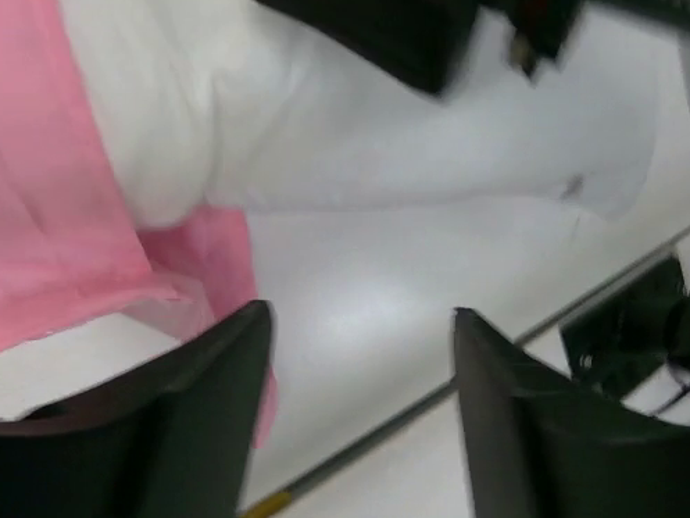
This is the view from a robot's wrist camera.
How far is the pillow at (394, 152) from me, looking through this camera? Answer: approximately 27.3 centimeters
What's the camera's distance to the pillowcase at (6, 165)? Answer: approximately 21.1 centimeters
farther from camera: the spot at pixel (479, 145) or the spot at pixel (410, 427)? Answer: the spot at pixel (410, 427)
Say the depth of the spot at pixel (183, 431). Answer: approximately 8.9 centimeters
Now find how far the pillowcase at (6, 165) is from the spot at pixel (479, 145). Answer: approximately 21.8 centimeters
